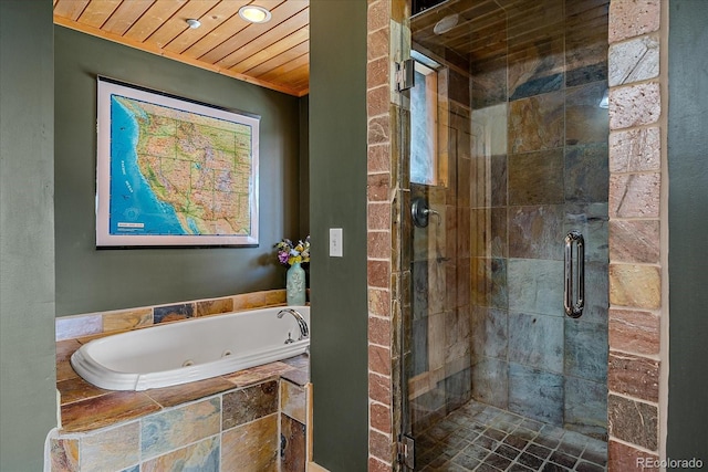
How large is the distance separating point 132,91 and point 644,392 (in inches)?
117

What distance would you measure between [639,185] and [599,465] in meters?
0.79

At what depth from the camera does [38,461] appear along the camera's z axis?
1.05m

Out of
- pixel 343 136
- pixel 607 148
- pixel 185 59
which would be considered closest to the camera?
pixel 607 148

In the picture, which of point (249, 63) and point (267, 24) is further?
point (249, 63)

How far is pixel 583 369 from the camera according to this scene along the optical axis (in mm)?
1455

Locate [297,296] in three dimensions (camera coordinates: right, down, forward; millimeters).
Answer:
(-475, 507, 3236)

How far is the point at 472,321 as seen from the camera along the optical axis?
1.78 meters

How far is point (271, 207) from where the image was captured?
330 centimetres

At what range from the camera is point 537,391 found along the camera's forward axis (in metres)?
1.69

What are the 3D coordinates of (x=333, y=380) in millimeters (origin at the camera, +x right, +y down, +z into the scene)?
(-84, 592, 1587)

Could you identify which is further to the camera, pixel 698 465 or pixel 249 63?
pixel 249 63

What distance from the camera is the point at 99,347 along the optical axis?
85.4 inches

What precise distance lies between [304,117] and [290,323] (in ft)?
5.82

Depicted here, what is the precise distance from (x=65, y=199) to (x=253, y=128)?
4.57 ft

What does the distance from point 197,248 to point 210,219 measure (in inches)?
9.1

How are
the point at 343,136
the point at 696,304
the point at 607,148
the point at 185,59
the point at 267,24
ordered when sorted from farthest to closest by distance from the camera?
the point at 185,59, the point at 267,24, the point at 343,136, the point at 607,148, the point at 696,304

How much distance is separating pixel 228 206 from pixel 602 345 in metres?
2.57

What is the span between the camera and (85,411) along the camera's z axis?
148cm

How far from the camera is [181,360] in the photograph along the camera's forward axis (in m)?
2.60

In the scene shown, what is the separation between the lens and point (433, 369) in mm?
1618

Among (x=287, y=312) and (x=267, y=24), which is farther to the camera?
(x=287, y=312)

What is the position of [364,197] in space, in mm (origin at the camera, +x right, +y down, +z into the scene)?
(40, -146, 1465)
